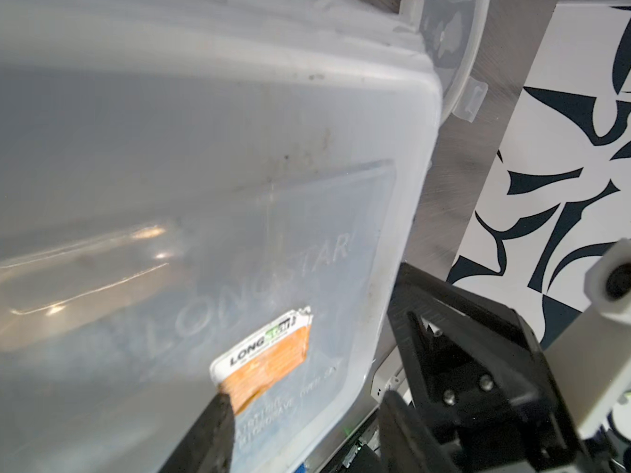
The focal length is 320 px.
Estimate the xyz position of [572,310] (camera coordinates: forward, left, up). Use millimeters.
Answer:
(610, -469, -126)

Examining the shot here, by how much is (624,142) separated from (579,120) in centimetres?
7.0

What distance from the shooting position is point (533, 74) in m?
0.585

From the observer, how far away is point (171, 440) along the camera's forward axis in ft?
0.439

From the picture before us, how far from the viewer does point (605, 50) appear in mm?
529

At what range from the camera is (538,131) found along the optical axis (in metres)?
0.595

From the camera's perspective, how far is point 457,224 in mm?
567

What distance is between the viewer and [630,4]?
1.648ft

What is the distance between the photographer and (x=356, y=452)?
54.8 centimetres

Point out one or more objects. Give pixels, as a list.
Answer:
- orange sticker [270,364]

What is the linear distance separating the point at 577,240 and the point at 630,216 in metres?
0.077

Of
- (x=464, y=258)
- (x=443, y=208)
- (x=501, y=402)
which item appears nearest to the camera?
(x=501, y=402)

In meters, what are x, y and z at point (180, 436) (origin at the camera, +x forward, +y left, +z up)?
(0.136, 0.060, -0.082)

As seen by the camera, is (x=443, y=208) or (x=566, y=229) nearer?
(x=443, y=208)

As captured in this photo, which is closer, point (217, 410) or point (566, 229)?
point (217, 410)

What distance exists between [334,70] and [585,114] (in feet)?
2.208

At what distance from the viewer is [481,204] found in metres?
0.667

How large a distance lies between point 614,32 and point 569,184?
0.740 feet
